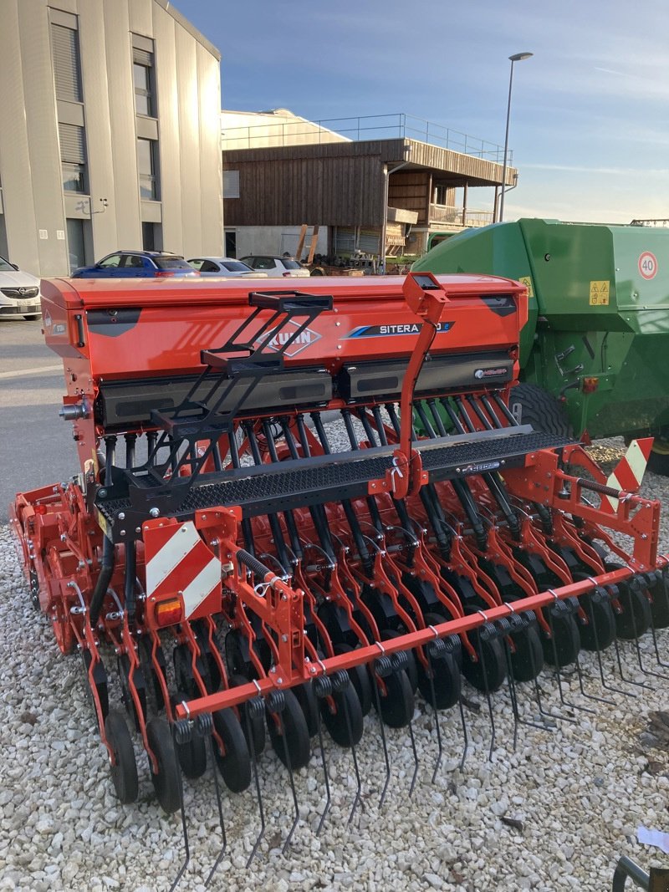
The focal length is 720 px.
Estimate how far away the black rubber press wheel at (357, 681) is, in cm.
297.1
